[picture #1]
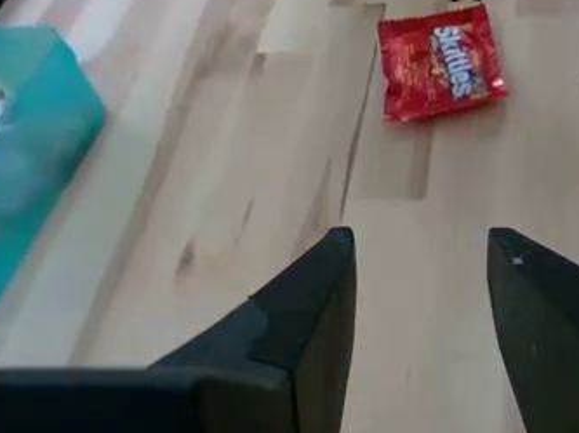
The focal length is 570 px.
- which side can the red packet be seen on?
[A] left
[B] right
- B
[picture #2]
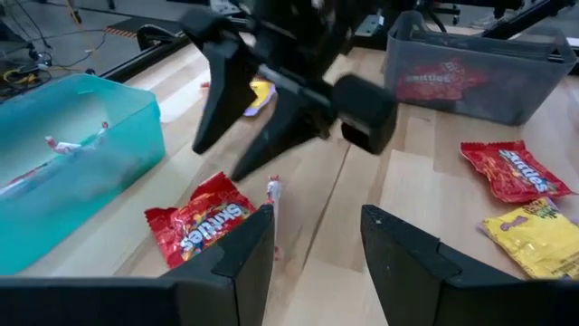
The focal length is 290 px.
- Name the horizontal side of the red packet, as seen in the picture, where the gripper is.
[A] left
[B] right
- B
